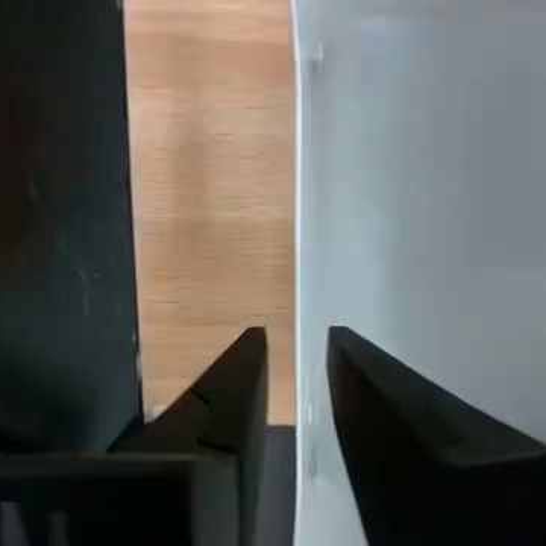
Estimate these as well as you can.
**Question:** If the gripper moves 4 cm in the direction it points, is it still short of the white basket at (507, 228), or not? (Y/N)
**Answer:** Y

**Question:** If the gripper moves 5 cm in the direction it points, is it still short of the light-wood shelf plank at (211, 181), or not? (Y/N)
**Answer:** Y

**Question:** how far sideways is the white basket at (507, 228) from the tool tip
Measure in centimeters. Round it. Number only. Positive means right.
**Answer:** +8

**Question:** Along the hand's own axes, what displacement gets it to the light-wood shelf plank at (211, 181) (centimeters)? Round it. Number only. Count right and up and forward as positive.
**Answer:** -3, +2, +9

